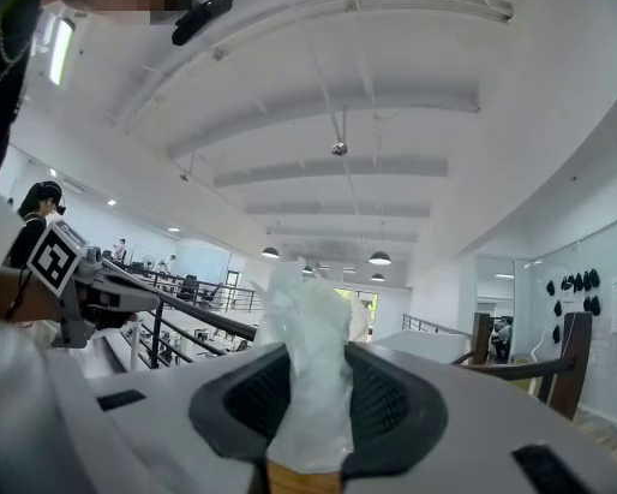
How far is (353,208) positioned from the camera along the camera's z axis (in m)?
4.506

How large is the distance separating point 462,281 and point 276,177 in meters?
4.106

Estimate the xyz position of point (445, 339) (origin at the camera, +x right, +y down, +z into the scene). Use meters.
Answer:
(1.544, 1.064, 1.599)

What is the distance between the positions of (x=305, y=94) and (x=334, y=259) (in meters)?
5.590

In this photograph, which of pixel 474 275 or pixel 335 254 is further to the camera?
pixel 335 254

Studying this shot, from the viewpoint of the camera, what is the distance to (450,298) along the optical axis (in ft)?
8.799

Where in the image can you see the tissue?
(311, 357)

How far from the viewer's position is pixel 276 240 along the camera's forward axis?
665.8 cm

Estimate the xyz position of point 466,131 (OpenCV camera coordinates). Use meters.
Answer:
(2.177, -1.642, 1.748)

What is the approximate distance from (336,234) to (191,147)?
4.430 metres

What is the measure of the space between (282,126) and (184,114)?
170.2cm

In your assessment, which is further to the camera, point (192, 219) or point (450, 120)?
point (192, 219)

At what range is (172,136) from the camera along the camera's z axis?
280.4cm

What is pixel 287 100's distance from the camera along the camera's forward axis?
207.5 cm

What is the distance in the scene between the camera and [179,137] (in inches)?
112.09

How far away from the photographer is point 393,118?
6.647 ft

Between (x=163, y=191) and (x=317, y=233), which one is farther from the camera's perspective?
(x=317, y=233)

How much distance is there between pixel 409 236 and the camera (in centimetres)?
504.4
